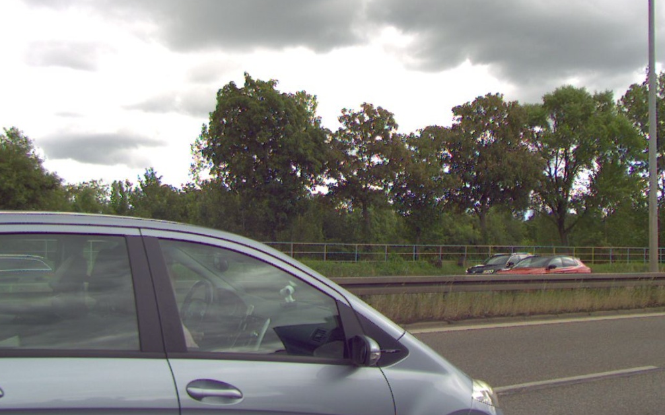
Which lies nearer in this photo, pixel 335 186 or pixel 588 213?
pixel 335 186

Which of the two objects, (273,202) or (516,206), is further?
(516,206)

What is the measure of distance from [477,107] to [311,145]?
14.8m

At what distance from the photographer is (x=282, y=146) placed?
119ft

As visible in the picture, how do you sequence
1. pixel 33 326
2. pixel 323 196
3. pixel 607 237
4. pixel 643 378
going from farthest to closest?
pixel 607 237 → pixel 323 196 → pixel 643 378 → pixel 33 326

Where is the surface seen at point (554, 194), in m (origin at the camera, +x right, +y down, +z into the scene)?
(17.01, -0.88, 52.29)

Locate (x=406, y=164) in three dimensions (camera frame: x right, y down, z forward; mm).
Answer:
(4597, -2599, 42056)

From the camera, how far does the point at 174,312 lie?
254 centimetres

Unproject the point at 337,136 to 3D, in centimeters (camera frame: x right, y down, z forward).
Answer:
(19, -458, 4420)

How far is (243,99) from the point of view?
119ft

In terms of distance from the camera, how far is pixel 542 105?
169 ft

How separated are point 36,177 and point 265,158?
591 inches

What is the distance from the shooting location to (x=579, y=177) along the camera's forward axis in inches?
2115

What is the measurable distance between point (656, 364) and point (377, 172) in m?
36.9

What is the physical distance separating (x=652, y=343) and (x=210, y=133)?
30976 mm

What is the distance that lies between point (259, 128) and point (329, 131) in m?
6.84

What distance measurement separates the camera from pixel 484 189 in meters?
46.4

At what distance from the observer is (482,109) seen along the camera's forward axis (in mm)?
45795

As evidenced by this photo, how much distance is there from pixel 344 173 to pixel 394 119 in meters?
4.43

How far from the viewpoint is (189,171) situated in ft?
138

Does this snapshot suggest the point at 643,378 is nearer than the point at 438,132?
Yes

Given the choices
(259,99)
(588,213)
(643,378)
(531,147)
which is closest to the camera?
(643,378)

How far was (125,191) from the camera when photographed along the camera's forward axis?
1520 inches
